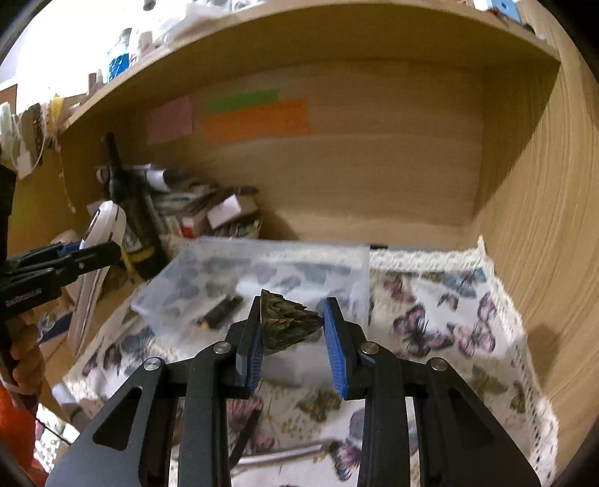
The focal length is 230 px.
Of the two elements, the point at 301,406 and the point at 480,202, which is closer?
the point at 301,406

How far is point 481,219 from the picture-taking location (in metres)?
0.302

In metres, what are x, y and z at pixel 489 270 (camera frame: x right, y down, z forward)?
(0.295, 0.032, 0.256)

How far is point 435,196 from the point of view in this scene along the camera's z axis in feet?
1.144

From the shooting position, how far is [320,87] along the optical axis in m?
0.308

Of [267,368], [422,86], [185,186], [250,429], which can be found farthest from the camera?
[185,186]

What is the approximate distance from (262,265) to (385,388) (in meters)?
0.345

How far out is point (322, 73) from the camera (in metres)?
0.293

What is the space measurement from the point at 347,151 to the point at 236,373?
373mm

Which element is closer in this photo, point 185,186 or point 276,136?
point 276,136

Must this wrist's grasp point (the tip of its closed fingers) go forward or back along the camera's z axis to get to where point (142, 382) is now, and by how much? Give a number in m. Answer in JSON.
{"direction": "back", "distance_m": 0.079}

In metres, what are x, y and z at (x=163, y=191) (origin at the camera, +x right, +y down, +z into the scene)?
(-0.243, -0.108, 0.375)

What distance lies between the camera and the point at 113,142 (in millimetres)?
274

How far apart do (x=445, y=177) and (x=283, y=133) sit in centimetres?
29.5

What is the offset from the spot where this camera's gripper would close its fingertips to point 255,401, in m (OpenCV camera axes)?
(-0.040, 0.115, 0.062)

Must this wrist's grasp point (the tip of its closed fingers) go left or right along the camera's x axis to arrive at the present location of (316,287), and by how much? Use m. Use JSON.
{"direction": "right", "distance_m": 0.031}

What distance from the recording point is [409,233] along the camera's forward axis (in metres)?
0.401

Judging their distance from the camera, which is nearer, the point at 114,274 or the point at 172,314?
the point at 172,314

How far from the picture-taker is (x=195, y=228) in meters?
0.400

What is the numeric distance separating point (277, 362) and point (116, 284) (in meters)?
0.402

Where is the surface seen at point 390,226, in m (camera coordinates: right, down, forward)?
(0.182, -0.041, 0.407)

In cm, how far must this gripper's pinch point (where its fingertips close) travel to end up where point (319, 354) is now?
13.5

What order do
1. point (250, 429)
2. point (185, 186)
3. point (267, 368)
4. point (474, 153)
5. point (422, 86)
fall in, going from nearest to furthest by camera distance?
point (250, 429) < point (267, 368) < point (422, 86) < point (474, 153) < point (185, 186)

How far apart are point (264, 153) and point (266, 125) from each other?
0.052 metres

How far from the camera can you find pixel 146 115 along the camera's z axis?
392 millimetres

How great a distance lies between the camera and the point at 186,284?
0.354m

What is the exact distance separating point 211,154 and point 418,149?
1.274 feet
